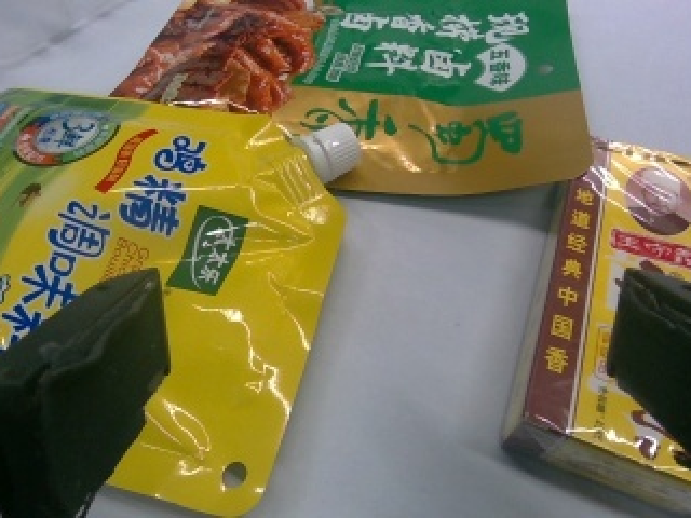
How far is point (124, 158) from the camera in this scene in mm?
183

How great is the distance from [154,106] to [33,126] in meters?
0.049

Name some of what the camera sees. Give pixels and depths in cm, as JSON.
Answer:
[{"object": "yellow pouch", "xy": [106, 236], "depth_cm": 16.6}, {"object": "box", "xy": [590, 294], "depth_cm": 14.0}]

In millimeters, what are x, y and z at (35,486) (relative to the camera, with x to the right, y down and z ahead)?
(-39, 29, 59)

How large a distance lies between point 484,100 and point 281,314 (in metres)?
0.140

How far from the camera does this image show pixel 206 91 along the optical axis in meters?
0.230

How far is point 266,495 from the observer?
13.5cm

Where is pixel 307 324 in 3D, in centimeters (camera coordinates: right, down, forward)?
(-1.2, 2.1, 15.3)

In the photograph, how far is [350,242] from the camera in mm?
185

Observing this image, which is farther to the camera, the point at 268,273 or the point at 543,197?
the point at 543,197

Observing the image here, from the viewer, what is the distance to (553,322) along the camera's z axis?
0.444ft

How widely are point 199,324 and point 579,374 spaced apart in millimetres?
113

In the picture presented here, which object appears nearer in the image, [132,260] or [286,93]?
[132,260]

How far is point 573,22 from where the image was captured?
27.5 cm

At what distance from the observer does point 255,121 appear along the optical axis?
201mm

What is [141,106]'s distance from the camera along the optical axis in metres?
0.211

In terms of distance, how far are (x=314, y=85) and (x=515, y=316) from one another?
0.145 meters

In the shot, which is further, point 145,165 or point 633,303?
point 145,165
